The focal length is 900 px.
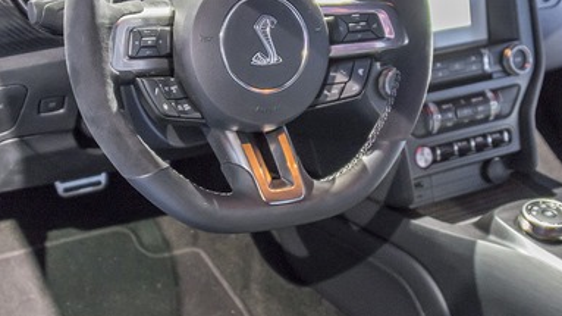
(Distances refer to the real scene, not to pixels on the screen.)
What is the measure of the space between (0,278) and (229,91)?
4.13 ft

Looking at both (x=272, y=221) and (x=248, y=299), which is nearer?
(x=272, y=221)

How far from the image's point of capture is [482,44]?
2.10 meters

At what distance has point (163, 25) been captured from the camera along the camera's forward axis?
1227mm

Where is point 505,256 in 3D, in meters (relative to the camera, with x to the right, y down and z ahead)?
(0.45, 0.20, 1.82)

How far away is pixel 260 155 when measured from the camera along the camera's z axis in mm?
1288

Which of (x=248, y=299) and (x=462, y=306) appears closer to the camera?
(x=462, y=306)

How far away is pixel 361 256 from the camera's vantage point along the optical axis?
2.19m

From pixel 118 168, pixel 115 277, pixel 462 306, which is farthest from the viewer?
pixel 115 277

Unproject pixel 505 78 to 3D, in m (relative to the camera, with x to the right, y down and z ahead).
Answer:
(0.53, -0.19, 2.11)

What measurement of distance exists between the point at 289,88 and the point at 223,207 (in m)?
0.19

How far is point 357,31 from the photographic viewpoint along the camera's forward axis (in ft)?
4.45

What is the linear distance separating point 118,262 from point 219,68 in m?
1.28

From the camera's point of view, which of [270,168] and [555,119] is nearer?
[270,168]

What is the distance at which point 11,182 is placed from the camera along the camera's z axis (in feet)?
6.21

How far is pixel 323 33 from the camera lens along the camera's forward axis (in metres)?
1.30

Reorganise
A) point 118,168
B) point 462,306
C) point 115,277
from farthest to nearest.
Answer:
point 115,277
point 462,306
point 118,168

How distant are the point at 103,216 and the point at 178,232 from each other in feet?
0.69

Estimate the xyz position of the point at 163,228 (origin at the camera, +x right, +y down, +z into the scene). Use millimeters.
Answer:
(-326, 195, 2485)

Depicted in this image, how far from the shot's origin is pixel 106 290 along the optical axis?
2.32 meters

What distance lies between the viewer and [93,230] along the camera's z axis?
95.5 inches

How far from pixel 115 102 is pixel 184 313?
124 centimetres

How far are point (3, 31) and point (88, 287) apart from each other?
0.87 meters
